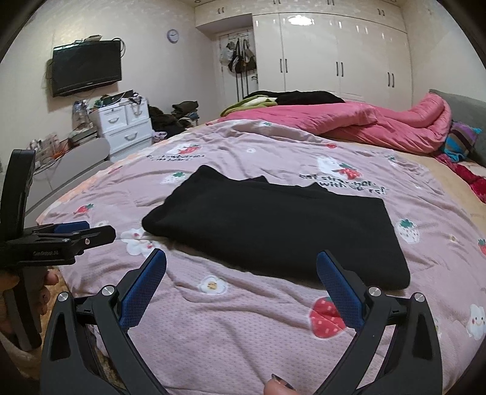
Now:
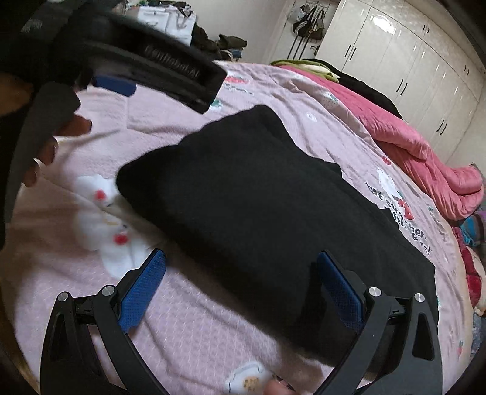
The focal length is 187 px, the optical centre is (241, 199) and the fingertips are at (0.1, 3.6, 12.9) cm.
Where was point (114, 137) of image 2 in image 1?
[131, 212]
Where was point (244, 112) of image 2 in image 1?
[193, 174]
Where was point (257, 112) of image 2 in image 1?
[199, 172]
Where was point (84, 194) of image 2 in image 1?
[128, 237]
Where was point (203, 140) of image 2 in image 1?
[175, 196]
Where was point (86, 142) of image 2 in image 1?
[117, 219]
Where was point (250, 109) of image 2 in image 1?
[196, 171]
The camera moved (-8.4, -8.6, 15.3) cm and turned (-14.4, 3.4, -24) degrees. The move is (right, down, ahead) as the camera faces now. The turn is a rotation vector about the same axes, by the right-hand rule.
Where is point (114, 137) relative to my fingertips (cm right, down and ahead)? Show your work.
In image 1: (131, 212)
Lens distortion: too large to triangulate
Depth by eye ≈ 16.7 cm
Right of the camera ≈ -14.4 cm
Down from the camera ≈ -7.1 cm
From the fingertips = (right, down, depth) − fingertips = (-14.4, -7.1, 16.7) − (0.1, 3.6, 12.9) = (-14.5, -10.7, 3.8) cm
Is that point where the fingertips would close? no
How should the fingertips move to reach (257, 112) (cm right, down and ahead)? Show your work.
In image 1: (199, 172)
Lens distortion: small
Corrected for the turn = (199, 172) rotated by (14.4, -3.4, 24) degrees = (210, 102)
Shift in x = 210 − 257 = -47 px
Pixels from centre = 210 − 241 = -31 px
Depth = (focal length × move right − pixels from centre × move ahead) ÷ shift = (187 × (-8.4) − (-31) × 15.3) ÷ (-47) = (-1570.8 − (-474.3)) ÷ (-47) = -1096.5 ÷ (-47) = 23.3 cm
Right of the camera ≈ 2.2 cm
Down from the camera ≈ -11.8 cm
From the fingertips = (right, down, depth) − fingertips = (2.2, -11.8, 23.3) − (0.1, 3.6, 12.9) = (2.1, -15.4, 10.4) cm
Is that point where the fingertips would close? no
